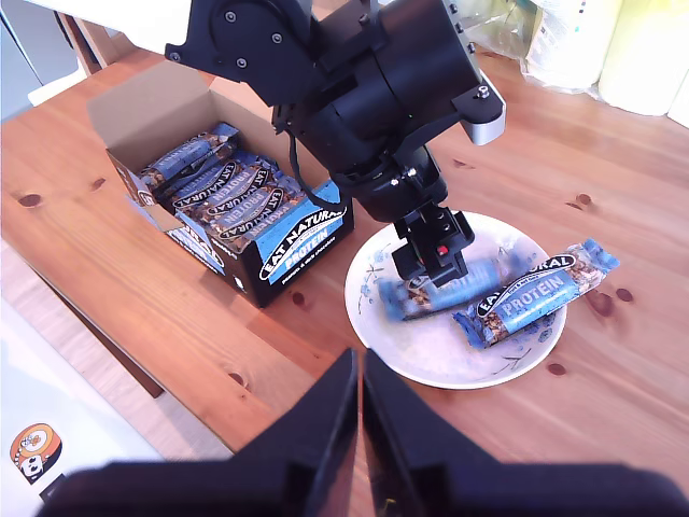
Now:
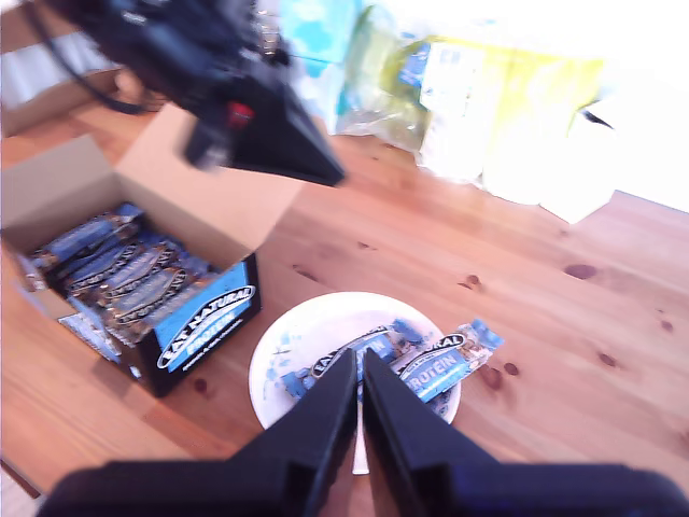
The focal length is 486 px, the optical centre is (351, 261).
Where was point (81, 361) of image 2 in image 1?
[189, 272]
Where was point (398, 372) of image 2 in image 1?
[496, 293]
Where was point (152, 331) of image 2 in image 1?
[253, 245]
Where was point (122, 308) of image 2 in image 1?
[224, 224]
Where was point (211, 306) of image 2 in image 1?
[306, 222]
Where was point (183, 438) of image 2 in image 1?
[285, 347]
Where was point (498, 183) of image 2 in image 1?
[618, 92]
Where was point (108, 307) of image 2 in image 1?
[211, 223]
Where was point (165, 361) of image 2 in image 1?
[266, 273]
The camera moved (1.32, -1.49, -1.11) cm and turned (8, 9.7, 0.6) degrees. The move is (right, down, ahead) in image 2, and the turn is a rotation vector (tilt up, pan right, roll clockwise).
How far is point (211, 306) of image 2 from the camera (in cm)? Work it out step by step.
Match in image 1: (306, 222)
Lens distortion: small
With the camera's turn undone = (306, 222) rotated by (-8, -9.7, -0.6) degrees = (221, 291)
Shift in y = 291 − 306 = -15 px
Pixels from centre = 291 − 261 = 30 px
Depth = (focal length × move down − pixels from centre × move ahead) / shift = (486 × (-1.49) − 30 × (-1.11)) / (-15) = (-724.14 − (-33.3)) / (-15) = -690.84 / (-15) = 46.1 cm
